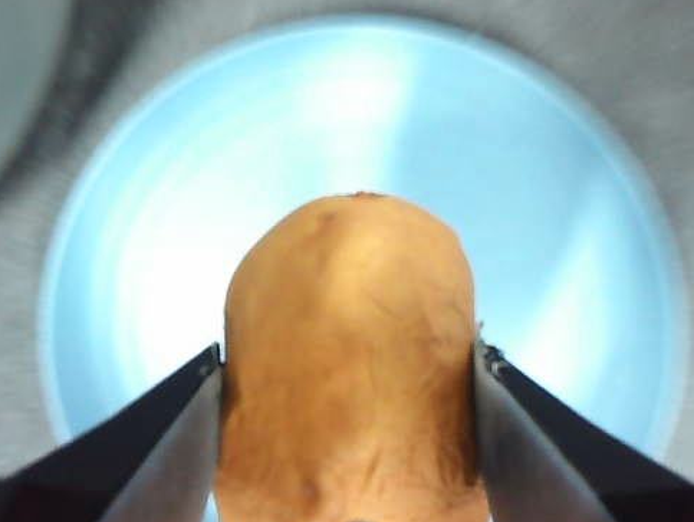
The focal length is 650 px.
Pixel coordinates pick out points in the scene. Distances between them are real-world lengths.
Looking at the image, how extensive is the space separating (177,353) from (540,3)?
0.163m

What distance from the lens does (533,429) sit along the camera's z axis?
0.320 feet

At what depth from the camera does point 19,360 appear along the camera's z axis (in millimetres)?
231

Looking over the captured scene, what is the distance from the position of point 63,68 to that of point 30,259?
6.6cm

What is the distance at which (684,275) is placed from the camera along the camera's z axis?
0.653ft

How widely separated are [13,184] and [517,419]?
19.1 centimetres

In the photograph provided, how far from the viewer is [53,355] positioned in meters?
0.209

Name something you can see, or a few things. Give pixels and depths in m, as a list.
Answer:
- plate [568,225]: 0.202 m
- potato [349,367]: 0.106 m

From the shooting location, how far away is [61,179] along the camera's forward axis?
8.70 inches

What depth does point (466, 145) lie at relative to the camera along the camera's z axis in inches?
7.93

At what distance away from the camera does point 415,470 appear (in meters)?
0.106

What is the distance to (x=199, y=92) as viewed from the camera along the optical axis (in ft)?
0.667

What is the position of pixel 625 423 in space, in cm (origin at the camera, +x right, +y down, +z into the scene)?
(8.5, 5.0, 20.1)

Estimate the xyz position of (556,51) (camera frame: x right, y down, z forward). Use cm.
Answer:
(6.4, -6.4, 19.4)

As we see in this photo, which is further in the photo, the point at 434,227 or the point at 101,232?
the point at 101,232

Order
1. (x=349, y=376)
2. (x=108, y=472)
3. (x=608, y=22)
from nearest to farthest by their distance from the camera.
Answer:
(x=108, y=472)
(x=349, y=376)
(x=608, y=22)

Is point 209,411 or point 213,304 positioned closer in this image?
point 209,411

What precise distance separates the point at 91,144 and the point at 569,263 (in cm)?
16.2
